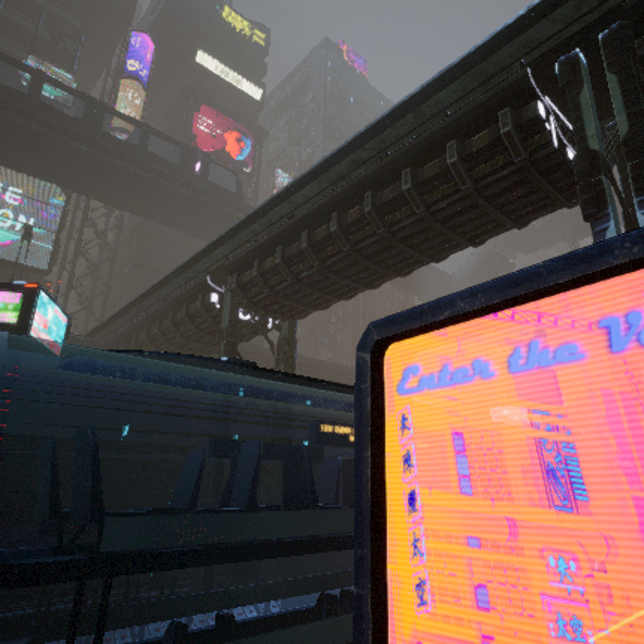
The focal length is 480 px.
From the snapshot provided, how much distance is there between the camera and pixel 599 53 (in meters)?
9.04

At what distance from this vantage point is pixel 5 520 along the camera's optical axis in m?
23.4

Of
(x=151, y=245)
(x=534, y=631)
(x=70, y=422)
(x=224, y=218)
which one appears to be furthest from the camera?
(x=151, y=245)

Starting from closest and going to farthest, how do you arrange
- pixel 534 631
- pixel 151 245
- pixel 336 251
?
pixel 534 631 → pixel 336 251 → pixel 151 245

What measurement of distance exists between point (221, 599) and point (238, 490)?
2.35 metres

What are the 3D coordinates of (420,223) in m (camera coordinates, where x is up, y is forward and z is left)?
(2.47, 11.79, -2.52)

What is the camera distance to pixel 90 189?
34.1m

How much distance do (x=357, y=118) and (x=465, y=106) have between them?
62.5m

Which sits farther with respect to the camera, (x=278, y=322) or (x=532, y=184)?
(x=278, y=322)

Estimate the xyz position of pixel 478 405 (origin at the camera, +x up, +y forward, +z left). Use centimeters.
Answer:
(-761, 4194, -1439)

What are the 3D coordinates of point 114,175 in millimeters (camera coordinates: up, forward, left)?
(9321, 32467, 12953)

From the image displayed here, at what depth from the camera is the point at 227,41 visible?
54.5 metres

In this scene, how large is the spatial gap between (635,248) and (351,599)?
6.49m

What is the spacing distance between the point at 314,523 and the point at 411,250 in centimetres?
940

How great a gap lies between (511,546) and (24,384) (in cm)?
2462

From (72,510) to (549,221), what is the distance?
49.6m

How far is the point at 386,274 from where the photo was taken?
14.3m

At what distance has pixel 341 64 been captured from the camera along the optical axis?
65.7 m

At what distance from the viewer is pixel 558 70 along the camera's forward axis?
9211mm

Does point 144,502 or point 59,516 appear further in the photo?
point 144,502

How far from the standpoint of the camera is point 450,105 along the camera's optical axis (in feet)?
34.9

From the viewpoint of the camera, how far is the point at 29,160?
31621mm

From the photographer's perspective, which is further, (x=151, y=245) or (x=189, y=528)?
(x=151, y=245)
